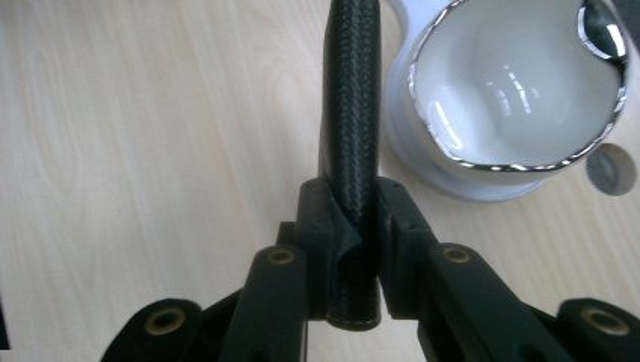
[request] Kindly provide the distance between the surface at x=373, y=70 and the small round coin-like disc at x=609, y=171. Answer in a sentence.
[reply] The distance of the surface at x=373, y=70 from the small round coin-like disc at x=609, y=171 is about 32.1 cm.
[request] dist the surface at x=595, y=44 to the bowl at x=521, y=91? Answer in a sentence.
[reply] The distance from the surface at x=595, y=44 to the bowl at x=521, y=91 is 5.1 cm.
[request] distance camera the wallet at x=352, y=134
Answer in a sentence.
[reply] The estimated depth of the wallet at x=352, y=134 from the camera is 10.0 cm.
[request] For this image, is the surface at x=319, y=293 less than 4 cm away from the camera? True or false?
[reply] false
